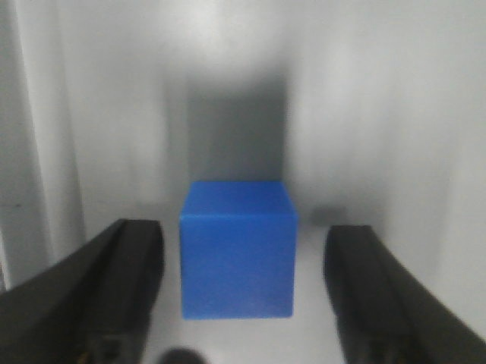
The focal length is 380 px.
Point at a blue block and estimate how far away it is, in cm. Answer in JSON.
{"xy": [238, 225], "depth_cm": 10.8}
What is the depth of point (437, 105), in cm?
14.0
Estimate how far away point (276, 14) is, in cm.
12.8
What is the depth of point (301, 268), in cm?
15.5
